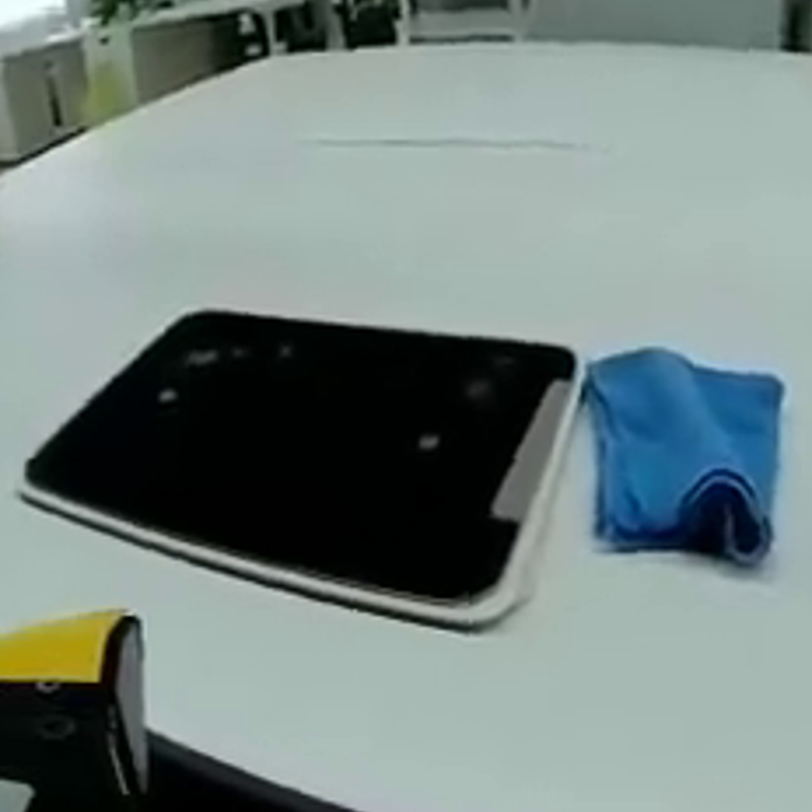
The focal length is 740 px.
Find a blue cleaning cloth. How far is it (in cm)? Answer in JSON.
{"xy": [684, 432], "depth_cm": 25.0}
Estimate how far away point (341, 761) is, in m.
0.171
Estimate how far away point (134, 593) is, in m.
0.224
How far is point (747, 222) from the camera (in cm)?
48.3
